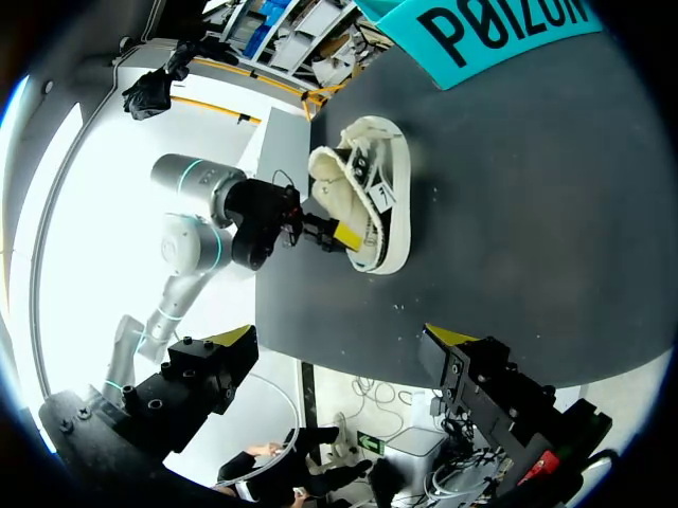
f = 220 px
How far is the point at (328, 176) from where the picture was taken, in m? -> 0.29 m
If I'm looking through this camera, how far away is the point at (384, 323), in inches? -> 12 in
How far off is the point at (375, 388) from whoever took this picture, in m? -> 1.16 m
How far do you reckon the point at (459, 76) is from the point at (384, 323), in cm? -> 39 cm
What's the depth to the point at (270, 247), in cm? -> 29 cm
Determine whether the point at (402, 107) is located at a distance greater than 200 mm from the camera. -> Yes
